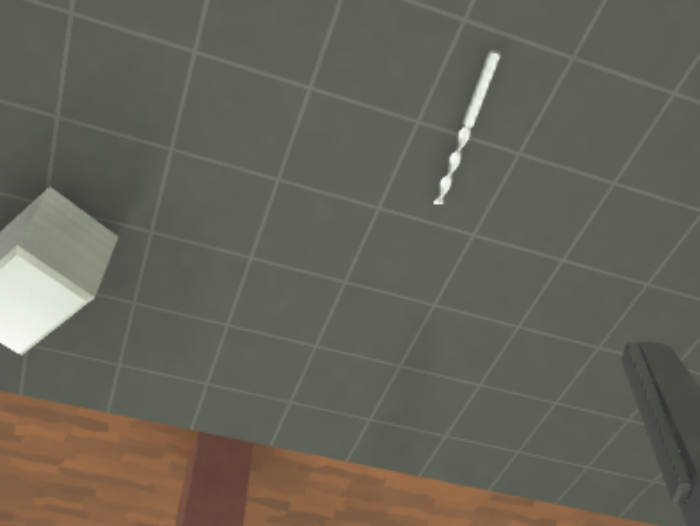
- Does the drill bit lie on the left-hand or right-hand side of the gripper? Tell me briefly.
- I'd say right.
- If I'm looking through this camera, how far away is the drill bit? Give it in meters. Round it. Tell me briefly.
- Roughly 0.20 meters.
- you're the gripper. is the block less than 0.2 meters from your fingertips? Reply YES or NO.
- YES
- Right or left: which way to slide the gripper toward the surface at <164, 260>? Tell me briefly.
- I'd say left.
- What is the Euclidean distance from the gripper fingertips to the surface at <29, 173>? Give it in meters. Round it. Tell me briefly.
- 0.13 meters, roughly.
- Along the approach direction, how far must the gripper still advance to reach the surface at <164, 260>? Give it in meters. Round it. Tell me briefly.
- 0.10 meters from the fingertips.
